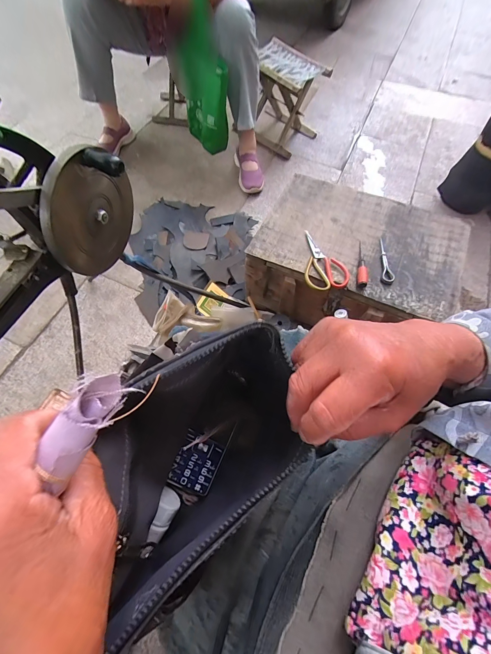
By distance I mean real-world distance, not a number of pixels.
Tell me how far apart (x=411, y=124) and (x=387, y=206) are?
709 millimetres

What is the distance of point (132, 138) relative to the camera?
1220 millimetres

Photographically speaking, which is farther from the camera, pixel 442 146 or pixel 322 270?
pixel 442 146

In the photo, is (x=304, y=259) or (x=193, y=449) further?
(x=304, y=259)

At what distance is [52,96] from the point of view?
1.327 metres

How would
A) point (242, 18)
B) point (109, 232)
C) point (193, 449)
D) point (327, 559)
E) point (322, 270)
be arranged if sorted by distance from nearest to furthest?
point (327, 559), point (193, 449), point (109, 232), point (322, 270), point (242, 18)

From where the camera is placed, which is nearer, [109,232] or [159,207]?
[109,232]

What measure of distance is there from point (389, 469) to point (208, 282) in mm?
709

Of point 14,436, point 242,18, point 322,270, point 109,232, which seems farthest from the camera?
point 242,18

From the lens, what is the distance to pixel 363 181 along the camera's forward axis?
1.113 meters

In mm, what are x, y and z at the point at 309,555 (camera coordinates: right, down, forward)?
(55, 195, 247)

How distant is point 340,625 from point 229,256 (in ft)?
2.868

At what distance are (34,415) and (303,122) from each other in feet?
4.607

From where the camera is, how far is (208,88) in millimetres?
892

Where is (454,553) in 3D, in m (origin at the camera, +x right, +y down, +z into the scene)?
(0.135, 0.146, 0.186)

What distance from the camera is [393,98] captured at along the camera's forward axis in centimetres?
121.1

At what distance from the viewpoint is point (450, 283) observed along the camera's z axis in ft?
2.166

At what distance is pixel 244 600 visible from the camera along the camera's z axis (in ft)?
0.820

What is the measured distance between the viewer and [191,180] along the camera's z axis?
3.704 feet

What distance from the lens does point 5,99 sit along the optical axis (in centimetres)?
135.5

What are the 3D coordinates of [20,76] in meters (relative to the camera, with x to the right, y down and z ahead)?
(-1.022, -1.137, 1.314)

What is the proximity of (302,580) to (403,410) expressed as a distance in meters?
0.177

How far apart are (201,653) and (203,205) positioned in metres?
1.102
